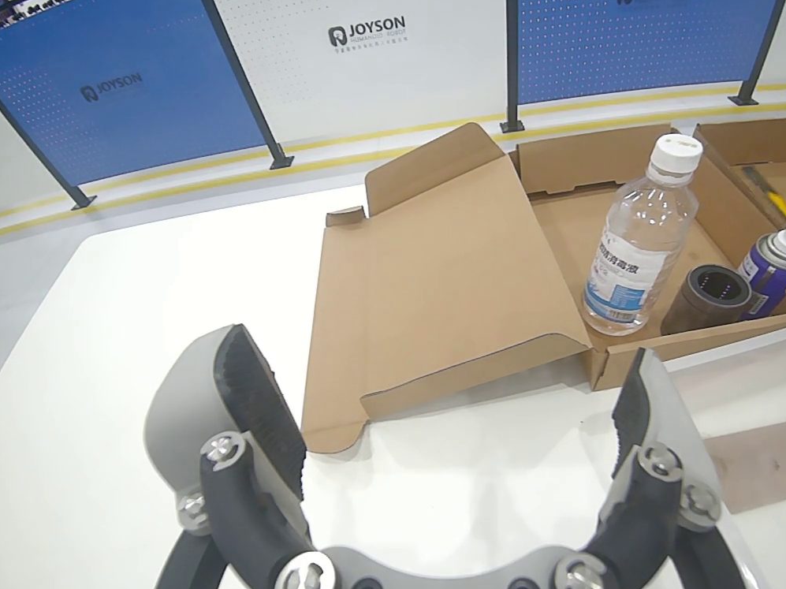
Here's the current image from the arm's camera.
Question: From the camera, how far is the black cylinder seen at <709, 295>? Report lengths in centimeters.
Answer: About 30.6 centimeters.

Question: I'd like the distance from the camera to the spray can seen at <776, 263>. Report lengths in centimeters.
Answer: About 28.9 centimeters.

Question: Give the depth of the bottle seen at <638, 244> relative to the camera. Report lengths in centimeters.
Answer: About 28.8 centimeters.

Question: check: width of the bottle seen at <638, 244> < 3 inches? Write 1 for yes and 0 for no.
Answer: 1

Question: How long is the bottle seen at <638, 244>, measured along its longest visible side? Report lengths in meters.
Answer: About 0.182 meters.

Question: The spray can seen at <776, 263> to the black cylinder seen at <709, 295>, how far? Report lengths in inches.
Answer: About 2.2 inches.

